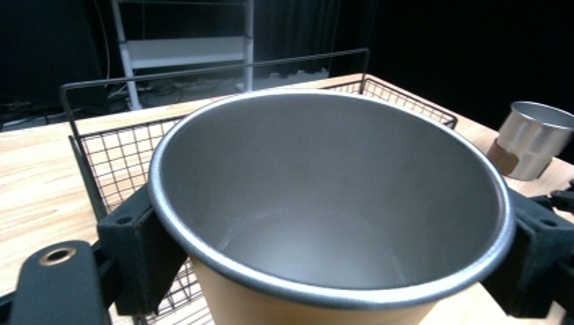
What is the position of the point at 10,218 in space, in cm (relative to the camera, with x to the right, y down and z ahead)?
(-24.6, 5.0, 25.9)

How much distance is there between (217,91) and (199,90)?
118 mm

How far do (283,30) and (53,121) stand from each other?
161.6 centimetres

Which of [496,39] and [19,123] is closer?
[496,39]

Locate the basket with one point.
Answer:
(108, 150)

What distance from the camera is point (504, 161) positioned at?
39.7cm

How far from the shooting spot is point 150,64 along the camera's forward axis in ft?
5.314

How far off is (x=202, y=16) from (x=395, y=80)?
1246mm

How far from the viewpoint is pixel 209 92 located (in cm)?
200.9

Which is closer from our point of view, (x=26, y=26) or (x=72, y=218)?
(x=72, y=218)

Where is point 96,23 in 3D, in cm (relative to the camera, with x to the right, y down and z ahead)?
(-107.5, -78.6, 164.5)

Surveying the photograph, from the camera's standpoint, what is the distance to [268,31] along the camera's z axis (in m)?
2.199

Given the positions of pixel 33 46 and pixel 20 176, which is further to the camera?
pixel 33 46

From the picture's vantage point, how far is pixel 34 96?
146.3cm

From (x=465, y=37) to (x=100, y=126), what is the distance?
1.281 meters

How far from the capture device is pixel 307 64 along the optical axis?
8.492 feet

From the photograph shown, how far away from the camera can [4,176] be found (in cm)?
30.0

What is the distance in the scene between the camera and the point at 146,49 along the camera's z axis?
1.570 m

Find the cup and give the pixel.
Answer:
(325, 203)
